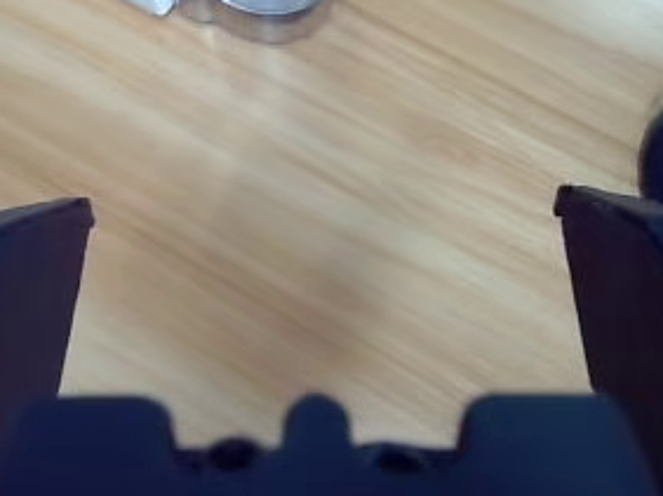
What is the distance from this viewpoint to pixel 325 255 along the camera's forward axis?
30.9 cm

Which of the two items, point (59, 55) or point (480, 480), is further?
point (59, 55)

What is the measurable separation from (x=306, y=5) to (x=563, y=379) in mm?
198

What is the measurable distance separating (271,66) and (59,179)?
0.109 metres

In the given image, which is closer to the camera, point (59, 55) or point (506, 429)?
point (506, 429)

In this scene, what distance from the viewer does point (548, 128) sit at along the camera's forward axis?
1.079 feet

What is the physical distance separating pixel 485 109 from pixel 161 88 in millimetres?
152

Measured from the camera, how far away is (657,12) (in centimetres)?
34.6

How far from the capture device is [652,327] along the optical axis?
0.302 ft

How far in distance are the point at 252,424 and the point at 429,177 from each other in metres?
0.134

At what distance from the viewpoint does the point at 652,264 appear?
3.65 inches

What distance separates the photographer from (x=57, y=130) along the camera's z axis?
31.5 cm

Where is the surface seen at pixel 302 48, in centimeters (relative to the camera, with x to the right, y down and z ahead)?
(-1.4, -9.5, 33.1)

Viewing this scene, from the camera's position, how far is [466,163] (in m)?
0.323

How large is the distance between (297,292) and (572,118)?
0.154 metres

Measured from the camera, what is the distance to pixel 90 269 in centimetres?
29.9

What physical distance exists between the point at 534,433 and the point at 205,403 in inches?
9.82

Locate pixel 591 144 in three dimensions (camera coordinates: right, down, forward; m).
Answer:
(0.122, -0.049, 0.328)

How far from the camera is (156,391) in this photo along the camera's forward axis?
0.292 meters

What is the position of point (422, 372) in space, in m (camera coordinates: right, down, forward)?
(0.039, 0.053, 0.300)
